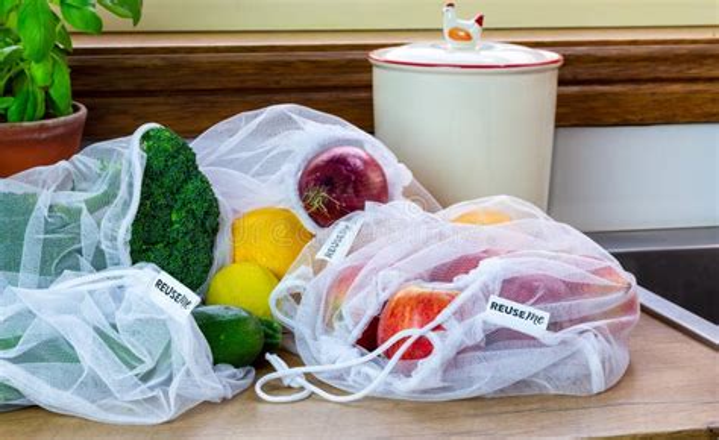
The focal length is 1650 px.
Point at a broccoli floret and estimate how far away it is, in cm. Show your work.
Position in the image: (175, 211)
Edge pixels: (163, 128), (187, 286)
Size in pixels = sqrt((187 - 163)^2 + (286 - 128)^2) = 160 px
Actual size: about 14.8 cm
Depth = focal length * actual size / size in pixels = 1650 * 14.8 / 160 = 152.6 cm
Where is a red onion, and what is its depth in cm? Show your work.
Position in the image: (342, 184)
Edge pixels: (301, 199), (383, 170)
Size in pixels = sqrt((383 - 301)^2 + (199 - 170)^2) = 87 px
Actual size: about 8.4 cm
Depth = focal length * actual size / size in pixels = 1650 * 8.4 / 87 = 159.3 cm
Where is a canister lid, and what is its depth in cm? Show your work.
Position in the image: (464, 56)
Edge pixels: (370, 55), (562, 58)
Size in pixels = sqrt((562 - 370)^2 + (58 - 55)^2) = 192 px
Actual size: about 19.4 cm
Depth = focal length * actual size / size in pixels = 1650 * 19.4 / 192 = 166.7 cm
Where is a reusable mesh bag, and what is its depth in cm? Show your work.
Position in the image: (470, 313)
Edge pixels: (273, 310), (637, 304)
Size in pixels = sqrt((637 - 273)^2 + (310 - 304)^2) = 364 px
Actual size: about 32.3 cm
Depth = focal length * actual size / size in pixels = 1650 * 32.3 / 364 = 146.4 cm
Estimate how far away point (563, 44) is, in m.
1.94
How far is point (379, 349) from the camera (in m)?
1.42
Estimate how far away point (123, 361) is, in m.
1.41
